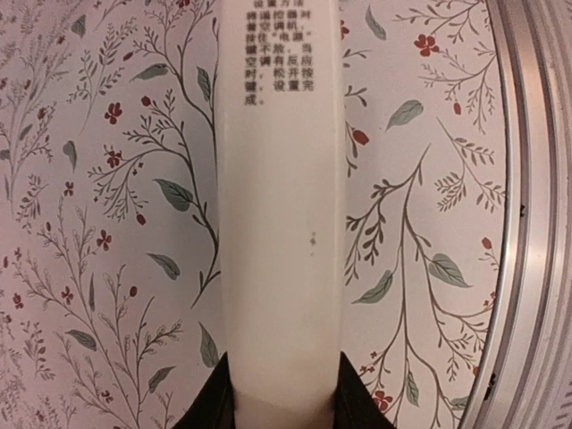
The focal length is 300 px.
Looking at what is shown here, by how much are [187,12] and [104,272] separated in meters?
0.20

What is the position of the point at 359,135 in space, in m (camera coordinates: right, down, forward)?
(0.045, -0.044, 0.174)

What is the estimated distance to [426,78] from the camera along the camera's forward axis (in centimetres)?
17.1

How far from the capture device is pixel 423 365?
0.16 m

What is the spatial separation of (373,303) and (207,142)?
0.459 ft

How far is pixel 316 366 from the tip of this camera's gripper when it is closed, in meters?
0.03

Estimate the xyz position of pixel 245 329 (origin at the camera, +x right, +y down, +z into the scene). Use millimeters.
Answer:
(-9, 28, 68)

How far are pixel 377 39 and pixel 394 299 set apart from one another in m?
0.17

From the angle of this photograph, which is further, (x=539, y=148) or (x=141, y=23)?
(x=141, y=23)

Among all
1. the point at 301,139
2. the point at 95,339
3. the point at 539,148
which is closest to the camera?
the point at 301,139

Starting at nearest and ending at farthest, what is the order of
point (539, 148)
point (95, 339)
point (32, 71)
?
1. point (539, 148)
2. point (95, 339)
3. point (32, 71)

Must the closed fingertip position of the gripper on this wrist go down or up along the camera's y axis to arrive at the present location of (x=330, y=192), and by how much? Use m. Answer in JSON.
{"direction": "up", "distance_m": 0.056}

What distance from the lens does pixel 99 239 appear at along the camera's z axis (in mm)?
190

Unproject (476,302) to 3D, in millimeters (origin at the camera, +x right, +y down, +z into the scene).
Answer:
(122, 58, 160)

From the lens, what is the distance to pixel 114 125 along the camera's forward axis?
0.634 ft

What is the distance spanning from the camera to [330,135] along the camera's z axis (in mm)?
62

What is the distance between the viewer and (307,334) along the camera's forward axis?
0.07 metres

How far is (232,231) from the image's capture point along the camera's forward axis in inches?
2.57

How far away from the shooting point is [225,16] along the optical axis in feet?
0.20

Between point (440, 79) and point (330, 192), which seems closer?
point (330, 192)

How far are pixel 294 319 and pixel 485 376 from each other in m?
0.18

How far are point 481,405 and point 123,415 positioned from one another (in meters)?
0.27

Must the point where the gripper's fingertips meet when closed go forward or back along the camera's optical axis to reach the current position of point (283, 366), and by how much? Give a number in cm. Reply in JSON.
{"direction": "back", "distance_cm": 2.5}

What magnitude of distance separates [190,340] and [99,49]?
24.0 centimetres

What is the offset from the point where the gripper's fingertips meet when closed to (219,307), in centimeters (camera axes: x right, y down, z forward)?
(-4.0, 0.7, 8.5)

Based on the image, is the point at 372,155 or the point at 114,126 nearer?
the point at 372,155

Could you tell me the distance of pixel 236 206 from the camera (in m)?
0.07
